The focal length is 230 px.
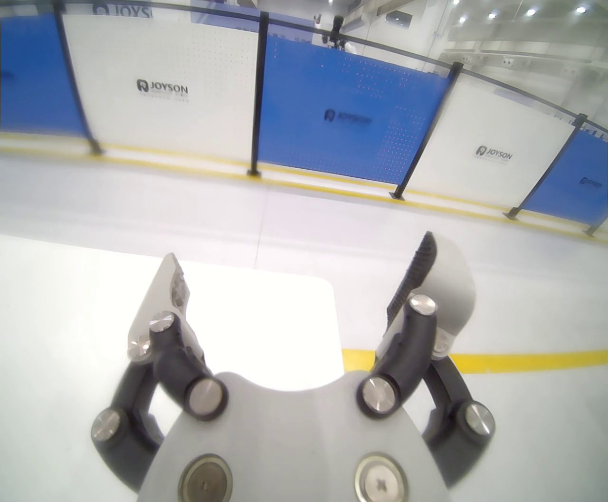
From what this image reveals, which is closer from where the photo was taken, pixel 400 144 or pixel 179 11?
pixel 179 11

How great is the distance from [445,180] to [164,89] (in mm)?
2582

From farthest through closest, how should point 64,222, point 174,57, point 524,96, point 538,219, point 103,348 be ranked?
point 538,219
point 524,96
point 174,57
point 64,222
point 103,348

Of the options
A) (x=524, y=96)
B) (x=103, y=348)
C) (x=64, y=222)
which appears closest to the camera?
(x=103, y=348)

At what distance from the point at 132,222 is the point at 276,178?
113.5cm

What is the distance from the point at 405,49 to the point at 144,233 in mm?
2271

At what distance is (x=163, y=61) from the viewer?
1523mm

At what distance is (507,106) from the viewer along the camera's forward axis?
1808 mm

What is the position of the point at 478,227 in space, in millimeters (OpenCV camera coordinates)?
(1578, -112, 2039)

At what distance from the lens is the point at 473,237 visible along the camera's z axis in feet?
6.261

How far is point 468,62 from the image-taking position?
1.717 meters

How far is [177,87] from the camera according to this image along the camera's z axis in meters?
1.640

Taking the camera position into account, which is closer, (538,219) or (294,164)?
(294,164)

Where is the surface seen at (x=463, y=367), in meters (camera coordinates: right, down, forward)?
(0.770, 0.615, 1.066)

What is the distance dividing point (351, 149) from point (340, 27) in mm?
854

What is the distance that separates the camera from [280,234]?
1.520 meters

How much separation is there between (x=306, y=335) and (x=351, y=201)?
1702mm

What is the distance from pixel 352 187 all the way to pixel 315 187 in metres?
0.385

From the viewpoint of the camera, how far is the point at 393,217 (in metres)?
1.907

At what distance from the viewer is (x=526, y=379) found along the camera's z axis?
1.066 metres

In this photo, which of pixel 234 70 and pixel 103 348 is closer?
pixel 103 348

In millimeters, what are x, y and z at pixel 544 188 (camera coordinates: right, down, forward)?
(2587, -557, 2314)

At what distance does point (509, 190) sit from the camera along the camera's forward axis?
91.90 inches
